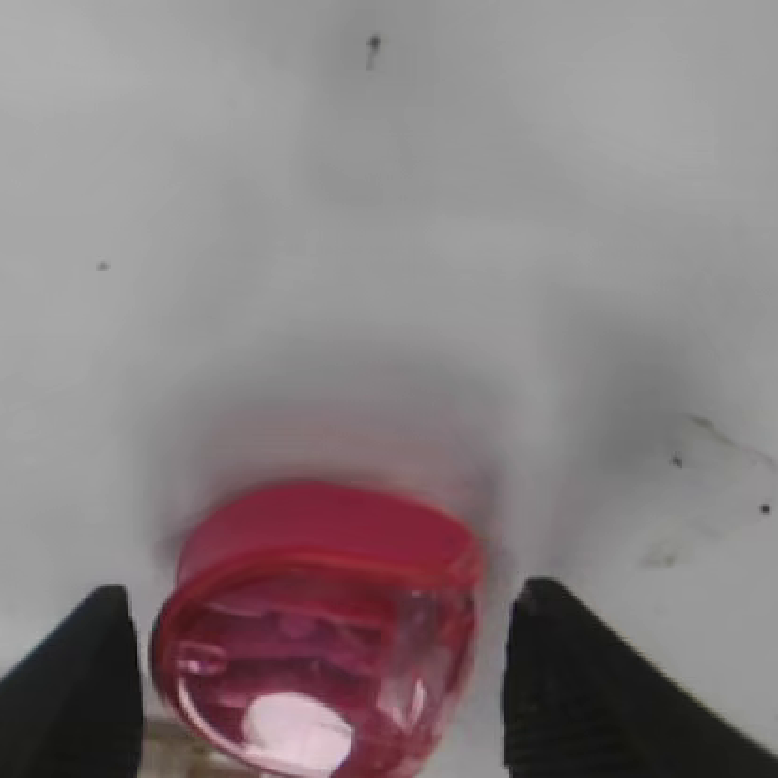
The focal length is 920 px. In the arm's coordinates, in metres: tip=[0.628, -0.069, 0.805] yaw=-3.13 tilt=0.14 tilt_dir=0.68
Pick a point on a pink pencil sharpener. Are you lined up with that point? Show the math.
Pink pencil sharpener: pixel (318, 637)
Going straight down, the gripper lands at: (316, 608)
Error right in the picture: about 0.001 m
Error up in the picture: about 0.000 m
Picture right, in the arm's axes = (cos(yaw), sin(yaw)) = (cos(-3.13), sin(-3.13)) = (-1.000, -0.012)
Picture up, in the arm's axes = (-sin(yaw), cos(yaw)) = (0.012, -1.000)
Move = error right * picture right + error up * picture up = 0.001 * (-1.000, -0.012) + 0.000 * (0.012, -1.000) = (-0.001, 0.000) m
Target = tip + move = (0.628, -0.069) + (-0.001, 0.000) = (0.627, -0.069) m
Length of the move = sqrt((-0.001)^2 + 0.000^2) = 0.001 m
Lined up (within 0.02 m)? 0.001 < 0.02, so yes
